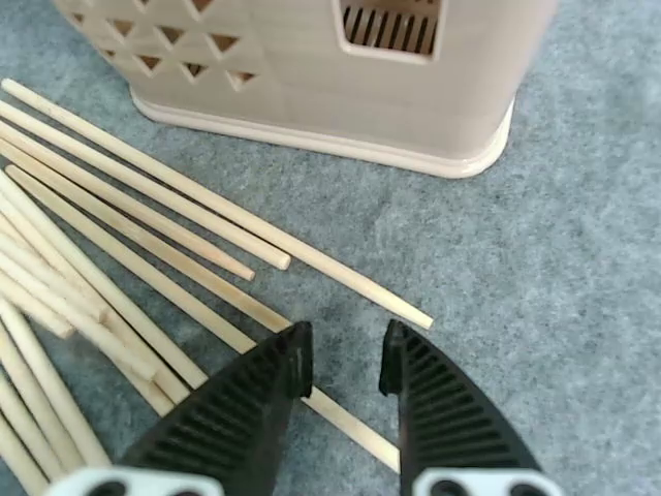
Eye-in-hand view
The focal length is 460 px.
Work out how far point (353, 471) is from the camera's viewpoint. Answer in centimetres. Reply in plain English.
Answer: Maybe 13.9 centimetres.
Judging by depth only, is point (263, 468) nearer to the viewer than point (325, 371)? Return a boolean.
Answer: true
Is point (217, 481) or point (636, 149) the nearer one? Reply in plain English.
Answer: Point (217, 481) is the nearer one.
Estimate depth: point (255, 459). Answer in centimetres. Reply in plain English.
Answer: Depth: 8.2 centimetres.
